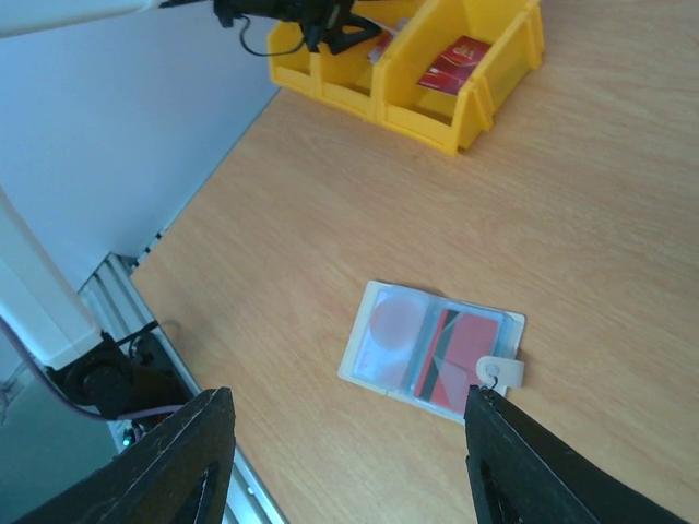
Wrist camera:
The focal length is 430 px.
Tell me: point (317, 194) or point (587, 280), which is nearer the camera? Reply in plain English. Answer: The closer one is point (587, 280).
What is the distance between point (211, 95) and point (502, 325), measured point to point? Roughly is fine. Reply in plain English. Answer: It's about 59 centimetres.
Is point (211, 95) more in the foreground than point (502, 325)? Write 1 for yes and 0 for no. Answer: 0
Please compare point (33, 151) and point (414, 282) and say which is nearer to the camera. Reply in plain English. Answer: Point (414, 282) is closest.
